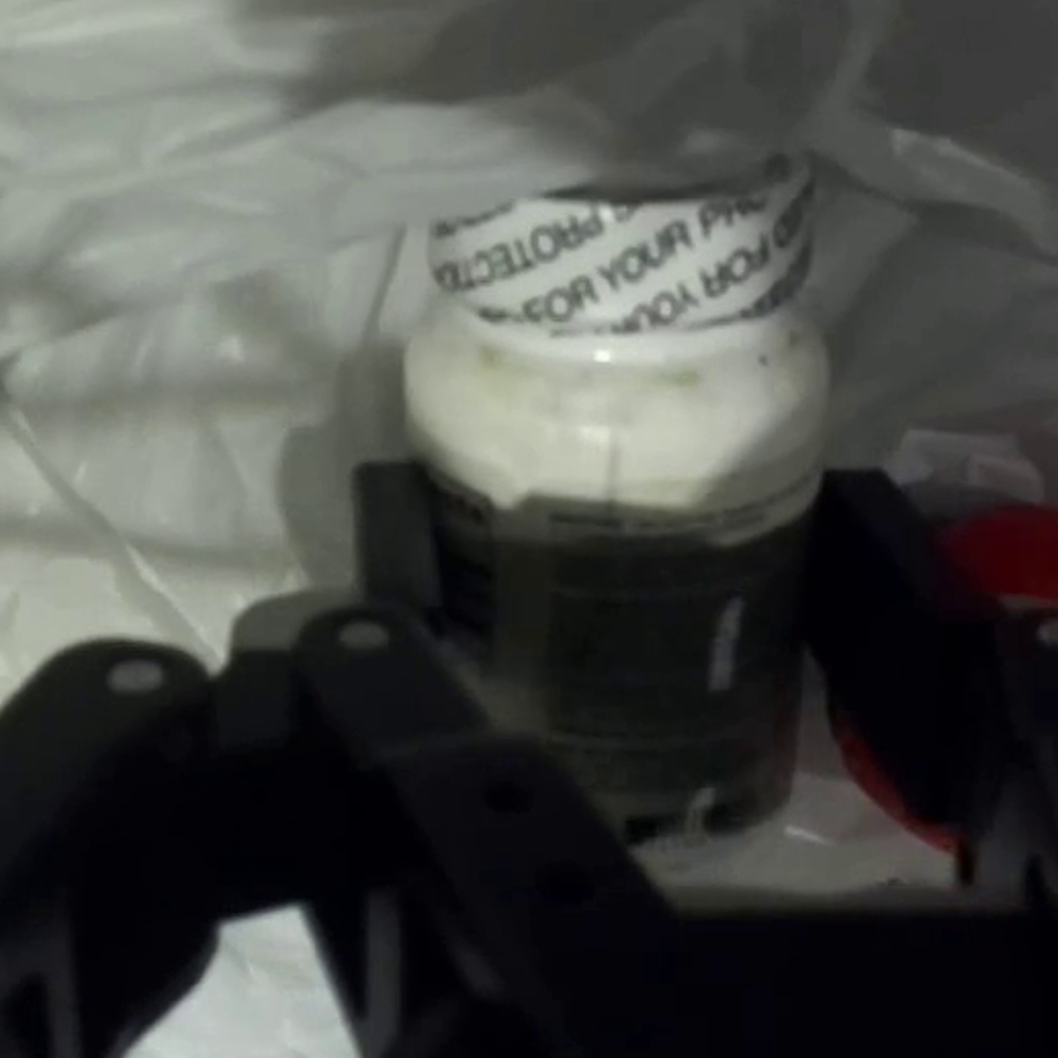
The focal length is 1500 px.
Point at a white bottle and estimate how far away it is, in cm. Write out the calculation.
Pixel: (616, 363)
Endpoints: (601, 200), (655, 830)
Apparent size = √((655 - 601)² + (830 - 200)²) = 632 px
Real size ≈ 6.7 cm
Distance = focal length · real size / apparent size = 1500 · 6.7 / 632 = 15.9 cm
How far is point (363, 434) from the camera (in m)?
0.20
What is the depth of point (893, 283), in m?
0.19
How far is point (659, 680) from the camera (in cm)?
15.5
